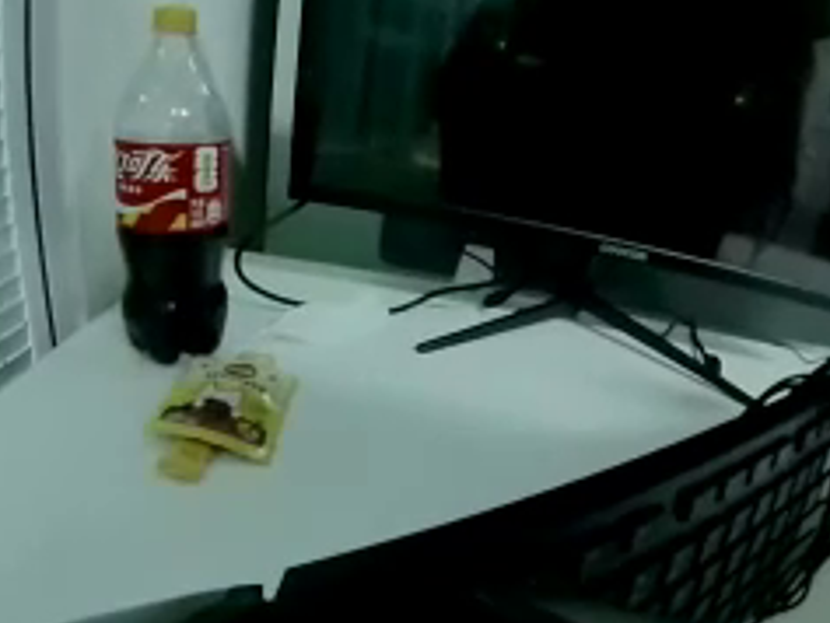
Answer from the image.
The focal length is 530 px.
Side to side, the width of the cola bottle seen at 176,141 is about 7.5 cm.
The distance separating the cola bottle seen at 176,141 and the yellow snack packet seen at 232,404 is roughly 17.6 cm.
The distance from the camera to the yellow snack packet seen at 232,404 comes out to 33.5 cm.
